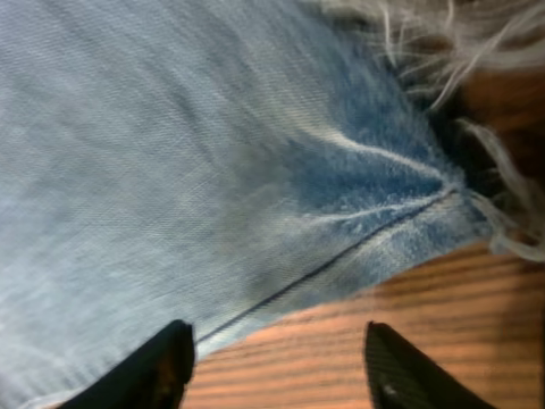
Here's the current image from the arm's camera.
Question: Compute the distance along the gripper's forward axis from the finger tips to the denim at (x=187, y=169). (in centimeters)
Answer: That'd be 1.7 cm.

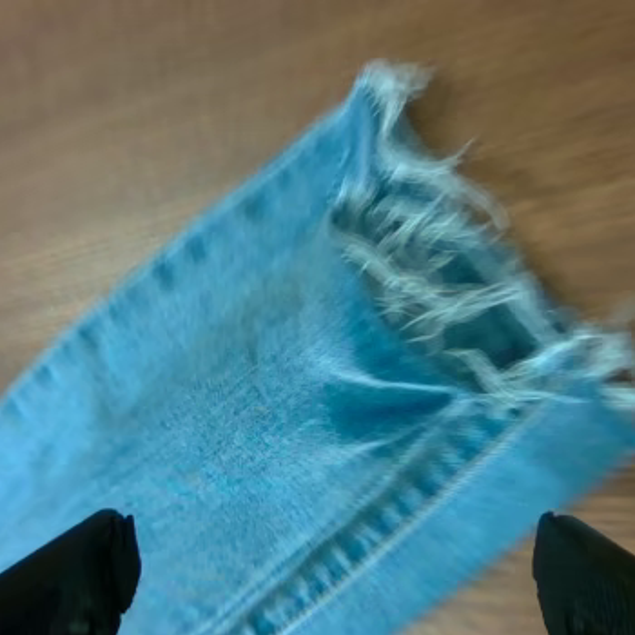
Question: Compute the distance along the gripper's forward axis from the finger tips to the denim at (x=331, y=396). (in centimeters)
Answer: That'd be 8.7 cm.

